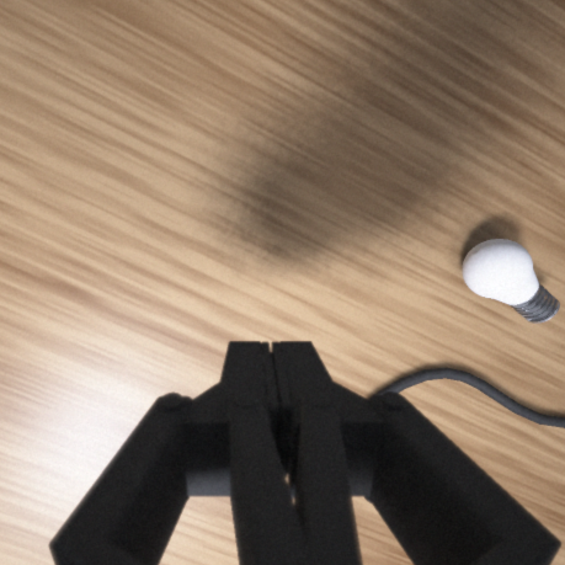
**Question:** pointing line of jaws within 5cm of the surface at <335, 244>
**Answer:** yes

**Question:** The surface at <169, 67>: lateral and vertical shift needed to align the TCP, in cm? Just the number. Count right and down as positive.
**Answer:** [-3, -8]

**Question:** If we only count the gripper's forward direction, how far is the bulb from the fingertips, in cm? Just the number.
**Answer:** 5

**Question:** how much do we shift the wrist sideways to center the fingers on the bulb
Give it in cm. Just the number. Positive means right.
**Answer:** +10

**Question:** Give the depth of the surface at <169, 67> relative to the camera. Give it in cm. Just the number.
**Answer:** 15

**Question:** Depth reading at the surface at <335, 244>, in cm? Just the number.
**Answer:** 17

